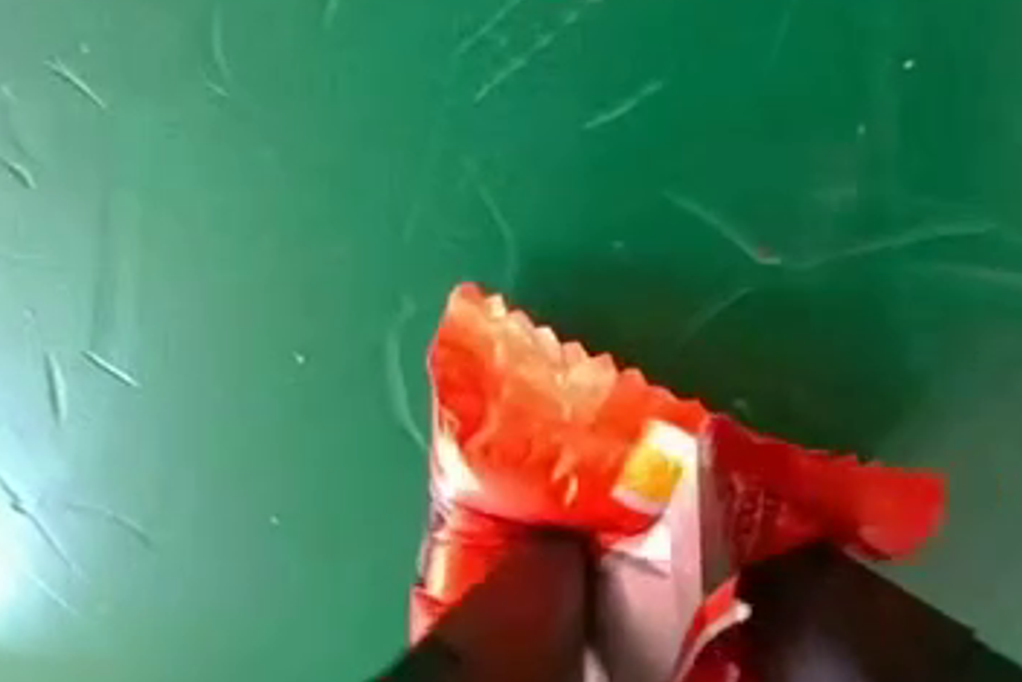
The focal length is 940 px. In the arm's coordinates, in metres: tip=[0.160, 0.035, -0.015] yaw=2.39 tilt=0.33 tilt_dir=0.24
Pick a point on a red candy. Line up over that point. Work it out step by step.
Red candy: pixel (622, 518)
Where the gripper would land: (672, 559)
Gap right in the picture ≈ -0.004 m
Gap up in the picture ≈ 0.019 m
Picture right, in the arm's axes = (cos(yaw), sin(yaw)) = (cos(2.39), sin(2.39)) = (-0.731, 0.683)
Picture up, in the arm's axes = (-sin(yaw), cos(yaw)) = (-0.683, -0.731)
Move = gap right * picture right + gap up * picture up = -0.004 * (-0.731, 0.683) + 0.019 * (-0.683, -0.731) = (-0.010, -0.017) m
Goal = tip + move = (0.160, 0.035) + (-0.010, -0.017) = (0.150, 0.018) m
Distance to move = sqrt((-0.010)^2 + (-0.017)^2) = 0.01972 m
Lined up before the move (within 0.02 m)? 0.01972 < 0.02, so yes
